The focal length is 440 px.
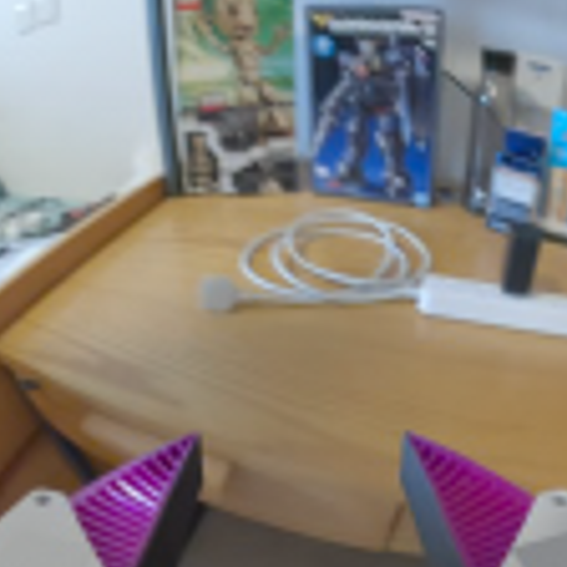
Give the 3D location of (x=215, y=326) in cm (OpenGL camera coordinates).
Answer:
(-6.9, -4.3, -44.1)

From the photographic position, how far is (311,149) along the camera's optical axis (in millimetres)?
658

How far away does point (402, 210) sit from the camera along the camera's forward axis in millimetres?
645

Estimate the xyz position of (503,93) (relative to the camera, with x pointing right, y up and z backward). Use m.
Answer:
(0.307, 0.263, -0.522)

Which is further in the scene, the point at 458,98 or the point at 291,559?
the point at 291,559

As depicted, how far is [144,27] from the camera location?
815mm

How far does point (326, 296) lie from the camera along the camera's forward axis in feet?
1.505

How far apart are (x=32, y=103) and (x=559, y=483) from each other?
136.4 centimetres

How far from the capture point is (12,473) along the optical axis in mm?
482

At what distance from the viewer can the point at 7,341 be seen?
43.0 cm

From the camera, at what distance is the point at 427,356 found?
388 millimetres

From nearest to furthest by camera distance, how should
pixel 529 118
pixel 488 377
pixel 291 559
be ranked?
pixel 488 377
pixel 529 118
pixel 291 559

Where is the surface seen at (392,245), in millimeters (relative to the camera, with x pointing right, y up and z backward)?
(135, 47, -538)

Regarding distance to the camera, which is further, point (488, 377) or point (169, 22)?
point (169, 22)

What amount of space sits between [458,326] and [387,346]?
0.081 meters

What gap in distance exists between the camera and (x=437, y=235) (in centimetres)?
57.8

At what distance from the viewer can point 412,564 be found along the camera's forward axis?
2.682 feet

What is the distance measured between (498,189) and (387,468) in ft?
1.390

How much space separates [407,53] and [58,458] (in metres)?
0.749

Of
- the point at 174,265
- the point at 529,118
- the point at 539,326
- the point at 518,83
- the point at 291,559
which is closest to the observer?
the point at 539,326

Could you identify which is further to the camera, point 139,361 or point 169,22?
point 169,22

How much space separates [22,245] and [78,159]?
0.450 meters

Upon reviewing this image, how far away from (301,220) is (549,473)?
16.93 inches
